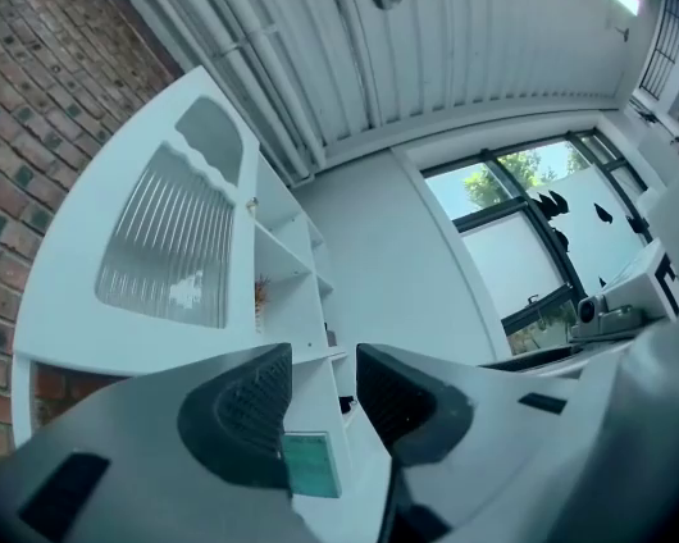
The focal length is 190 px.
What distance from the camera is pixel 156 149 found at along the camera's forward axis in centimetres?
17.4

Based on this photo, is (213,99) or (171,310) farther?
(213,99)

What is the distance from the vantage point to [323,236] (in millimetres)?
1350

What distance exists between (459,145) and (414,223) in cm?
109.1

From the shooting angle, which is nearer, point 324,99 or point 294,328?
point 294,328

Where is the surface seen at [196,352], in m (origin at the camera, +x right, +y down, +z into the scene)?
(-0.165, 0.101, 0.189)

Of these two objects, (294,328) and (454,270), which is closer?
(294,328)

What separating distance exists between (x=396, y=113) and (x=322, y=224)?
123.2 centimetres

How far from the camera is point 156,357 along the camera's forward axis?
0.140m

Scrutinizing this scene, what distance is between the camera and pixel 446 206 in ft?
5.125

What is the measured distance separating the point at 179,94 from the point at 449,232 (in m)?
1.361

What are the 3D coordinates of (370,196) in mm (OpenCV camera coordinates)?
(240, -555, 1370)

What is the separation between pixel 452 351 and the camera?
90.8 cm

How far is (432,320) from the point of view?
3.241ft

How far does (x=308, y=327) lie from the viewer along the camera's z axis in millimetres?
685

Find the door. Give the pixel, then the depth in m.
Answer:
[167,240], 0.203 m

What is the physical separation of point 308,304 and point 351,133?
5.181ft

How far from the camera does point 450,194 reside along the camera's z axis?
1597mm
